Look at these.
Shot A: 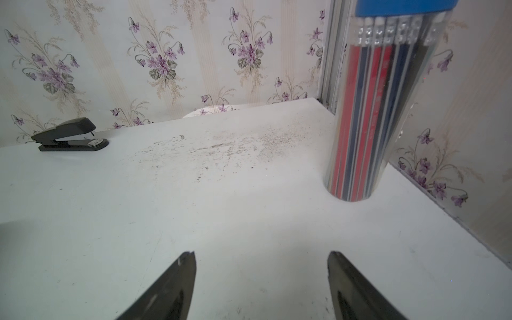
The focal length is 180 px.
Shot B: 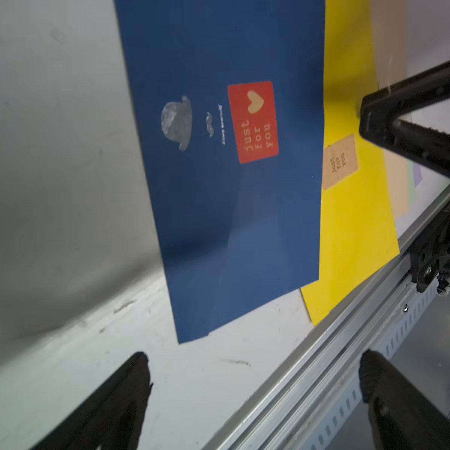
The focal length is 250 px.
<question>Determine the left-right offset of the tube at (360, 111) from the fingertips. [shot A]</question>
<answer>101mm to the right</answer>
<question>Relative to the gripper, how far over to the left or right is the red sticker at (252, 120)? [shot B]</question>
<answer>5mm to the left</answer>
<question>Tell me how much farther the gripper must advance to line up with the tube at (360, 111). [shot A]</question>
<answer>approx. 118mm</answer>
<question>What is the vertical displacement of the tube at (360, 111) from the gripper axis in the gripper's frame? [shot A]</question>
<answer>48mm up</answer>
